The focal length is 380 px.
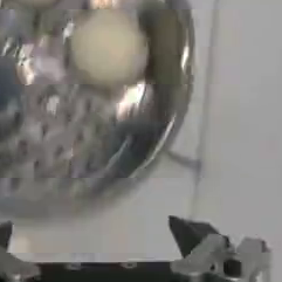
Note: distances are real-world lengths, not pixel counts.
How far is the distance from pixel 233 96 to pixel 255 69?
6.1 centimetres

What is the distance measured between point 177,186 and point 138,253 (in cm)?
11.7

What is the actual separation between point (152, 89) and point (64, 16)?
10.8 cm

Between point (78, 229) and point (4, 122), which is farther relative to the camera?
point (78, 229)

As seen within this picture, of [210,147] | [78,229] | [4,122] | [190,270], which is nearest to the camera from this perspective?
[190,270]

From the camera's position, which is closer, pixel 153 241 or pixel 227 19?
pixel 153 241

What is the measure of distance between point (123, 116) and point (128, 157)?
41 mm

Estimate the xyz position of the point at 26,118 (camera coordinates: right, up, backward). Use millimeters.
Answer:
(-105, 20, -337)

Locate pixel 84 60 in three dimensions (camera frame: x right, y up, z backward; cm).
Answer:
(-5.2, 7.4, -34.6)

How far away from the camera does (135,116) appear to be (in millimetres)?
376

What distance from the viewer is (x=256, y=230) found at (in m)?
0.616

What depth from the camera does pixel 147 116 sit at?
37.1 cm

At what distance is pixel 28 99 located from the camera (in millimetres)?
339

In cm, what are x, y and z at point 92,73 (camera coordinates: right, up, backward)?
(-4.5, 6.2, -34.9)

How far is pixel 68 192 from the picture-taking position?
0.344m

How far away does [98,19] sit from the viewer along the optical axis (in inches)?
13.82

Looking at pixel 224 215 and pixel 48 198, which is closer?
pixel 48 198

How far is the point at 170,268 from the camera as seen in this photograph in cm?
14.0

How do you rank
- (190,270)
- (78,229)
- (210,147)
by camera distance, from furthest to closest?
(210,147) → (78,229) → (190,270)

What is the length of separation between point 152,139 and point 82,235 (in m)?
0.214

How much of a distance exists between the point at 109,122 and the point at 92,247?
0.217 meters

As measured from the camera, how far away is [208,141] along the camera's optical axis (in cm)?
62.0

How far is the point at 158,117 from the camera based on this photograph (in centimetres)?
36.5
